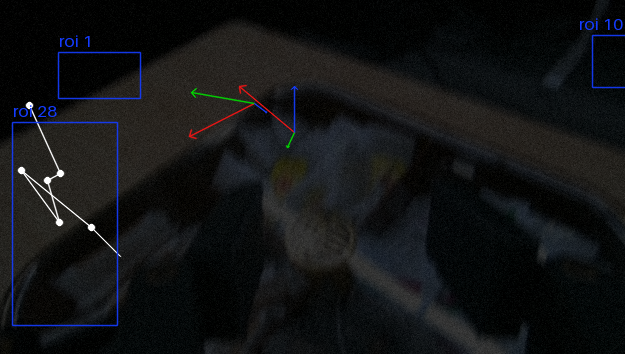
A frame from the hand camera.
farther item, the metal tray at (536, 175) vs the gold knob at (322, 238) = metal tray
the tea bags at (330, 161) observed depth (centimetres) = 22.7
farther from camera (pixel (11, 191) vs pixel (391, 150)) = pixel (11, 191)
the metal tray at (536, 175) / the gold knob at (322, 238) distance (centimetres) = 13.8
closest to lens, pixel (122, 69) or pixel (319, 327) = pixel (319, 327)
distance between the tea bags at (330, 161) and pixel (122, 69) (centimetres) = 111.5
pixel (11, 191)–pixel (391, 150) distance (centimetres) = 33.4
